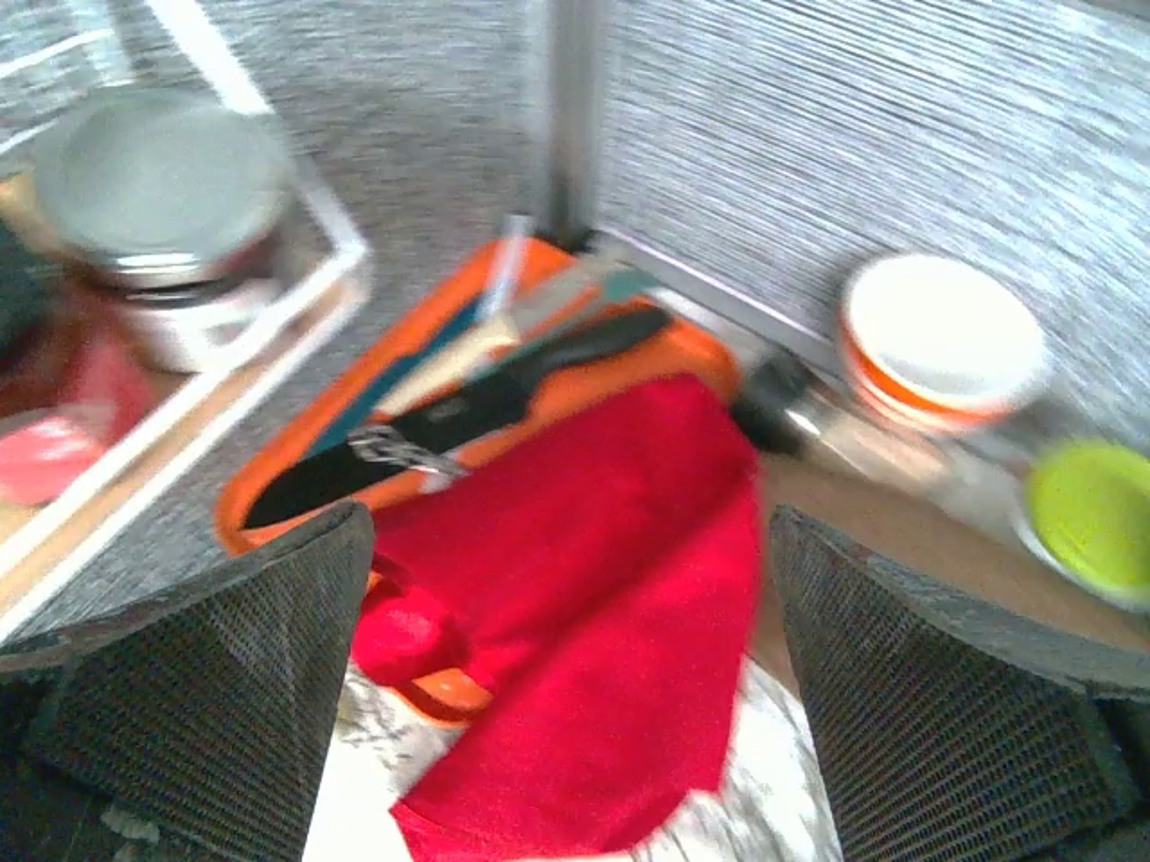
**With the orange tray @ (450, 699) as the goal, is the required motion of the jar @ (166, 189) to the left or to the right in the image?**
right

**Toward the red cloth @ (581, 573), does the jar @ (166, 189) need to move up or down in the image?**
down

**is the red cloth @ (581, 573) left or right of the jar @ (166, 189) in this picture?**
right

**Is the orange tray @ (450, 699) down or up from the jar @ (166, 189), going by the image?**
down

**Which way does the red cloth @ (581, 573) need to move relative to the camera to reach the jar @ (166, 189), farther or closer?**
closer

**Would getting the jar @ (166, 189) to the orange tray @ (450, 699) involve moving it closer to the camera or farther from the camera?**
farther

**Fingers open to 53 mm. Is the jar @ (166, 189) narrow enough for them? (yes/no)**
no

